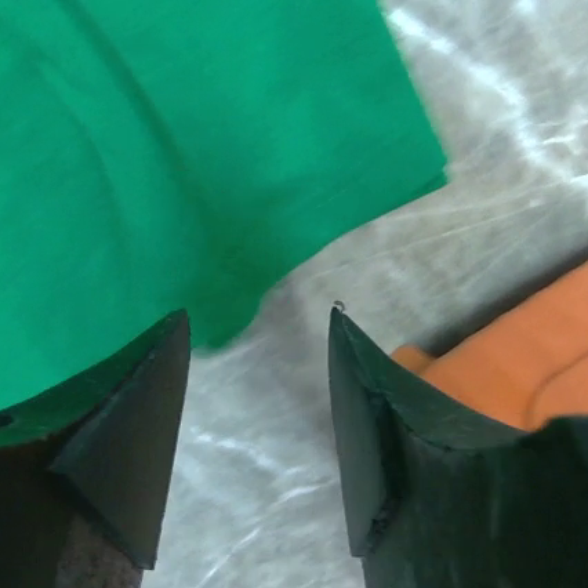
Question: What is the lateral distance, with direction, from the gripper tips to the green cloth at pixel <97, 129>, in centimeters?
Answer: Left by 4.9 centimeters

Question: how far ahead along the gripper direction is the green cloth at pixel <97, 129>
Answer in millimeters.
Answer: 53 millimeters

